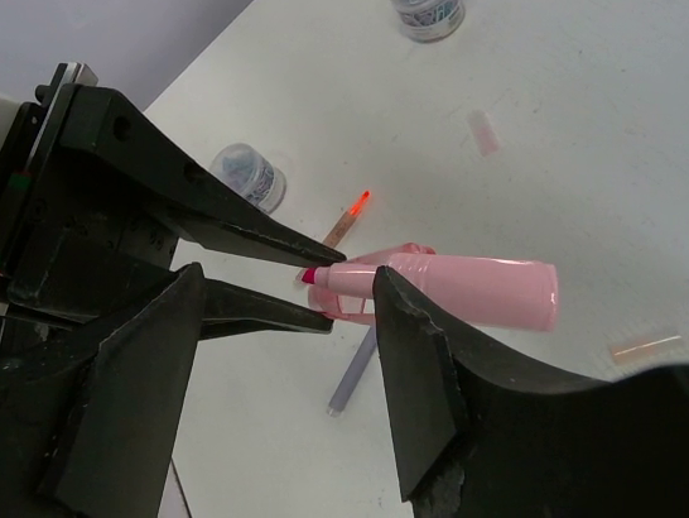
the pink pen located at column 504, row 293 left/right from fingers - Right: 6.0 cm.
